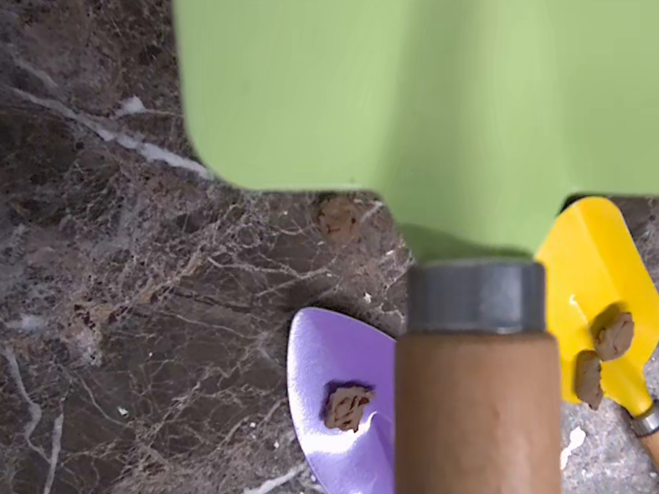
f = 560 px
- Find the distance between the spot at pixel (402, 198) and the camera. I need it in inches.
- 3.0 in
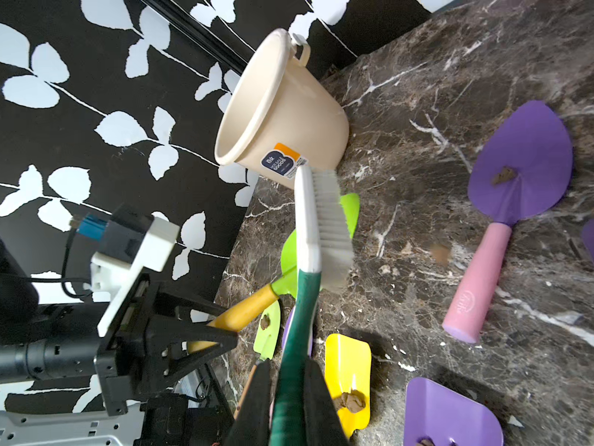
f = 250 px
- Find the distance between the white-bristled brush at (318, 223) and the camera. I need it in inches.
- 5.2 in
